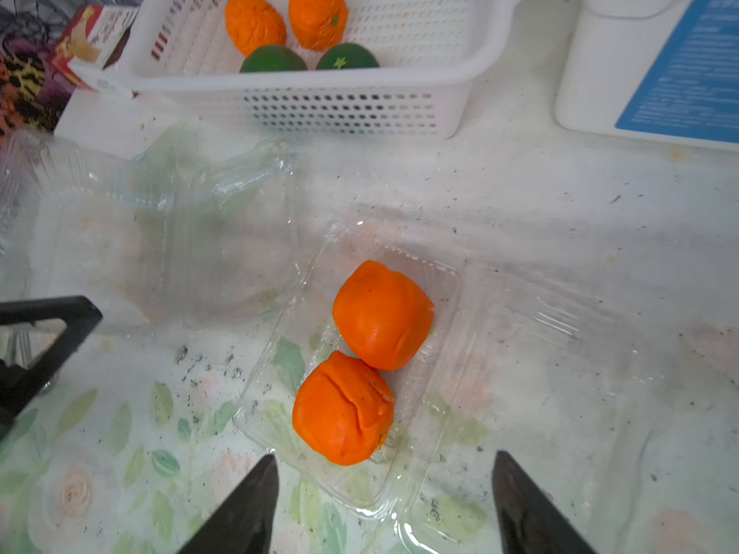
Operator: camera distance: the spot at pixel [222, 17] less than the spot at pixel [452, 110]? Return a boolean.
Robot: False
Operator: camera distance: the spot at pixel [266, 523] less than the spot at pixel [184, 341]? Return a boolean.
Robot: True
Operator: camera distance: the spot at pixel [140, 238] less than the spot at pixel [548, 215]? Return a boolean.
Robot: False
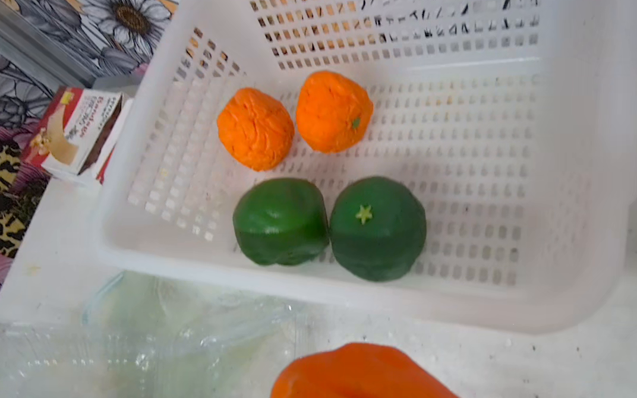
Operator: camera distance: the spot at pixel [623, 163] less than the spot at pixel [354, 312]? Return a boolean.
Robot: True
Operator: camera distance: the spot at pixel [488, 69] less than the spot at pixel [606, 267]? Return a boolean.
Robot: False
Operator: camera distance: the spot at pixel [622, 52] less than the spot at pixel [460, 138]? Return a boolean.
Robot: True
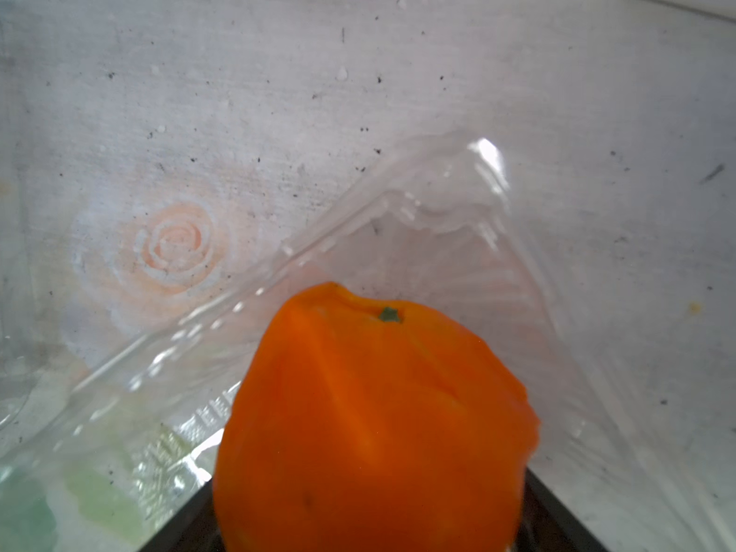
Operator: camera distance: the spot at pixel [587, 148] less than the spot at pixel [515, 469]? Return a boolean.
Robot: False
